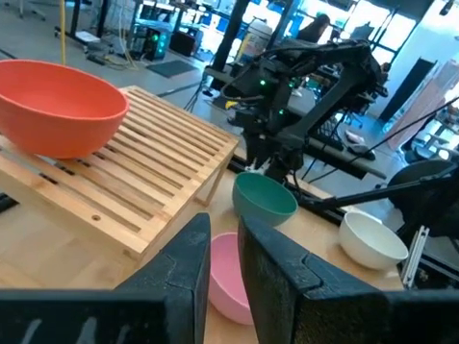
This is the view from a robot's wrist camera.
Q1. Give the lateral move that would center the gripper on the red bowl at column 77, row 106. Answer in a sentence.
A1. Taken left-right from the claw, the red bowl at column 77, row 106 is located 16.6 centimetres to the left.

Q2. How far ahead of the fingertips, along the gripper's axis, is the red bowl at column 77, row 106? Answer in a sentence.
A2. The gripper's remaining advance to be level with the red bowl at column 77, row 106 is 31.3 centimetres.

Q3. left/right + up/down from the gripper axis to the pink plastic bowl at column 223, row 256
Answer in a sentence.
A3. The sideways and vertical offset from the gripper's axis to the pink plastic bowl at column 223, row 256 is 3.2 centimetres to the right and 23.8 centimetres down.

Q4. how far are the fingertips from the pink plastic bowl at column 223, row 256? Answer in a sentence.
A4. The pink plastic bowl at column 223, row 256 lies roughly 41.1 centimetres from the fingertips.

